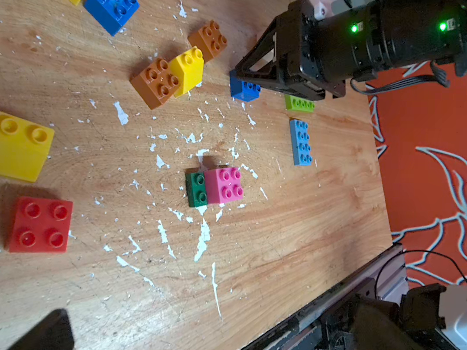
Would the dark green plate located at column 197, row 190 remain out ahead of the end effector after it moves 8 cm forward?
yes
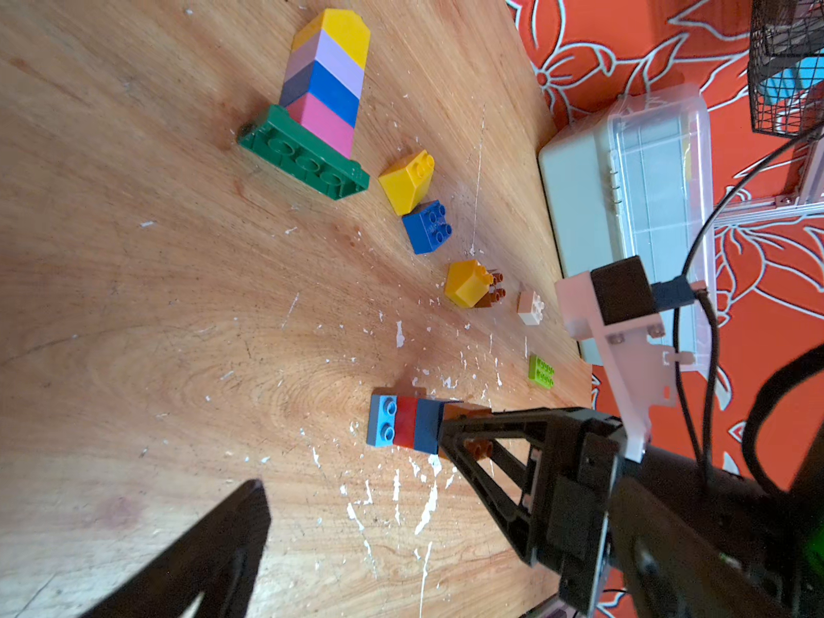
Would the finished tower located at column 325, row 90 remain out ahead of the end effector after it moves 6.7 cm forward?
yes
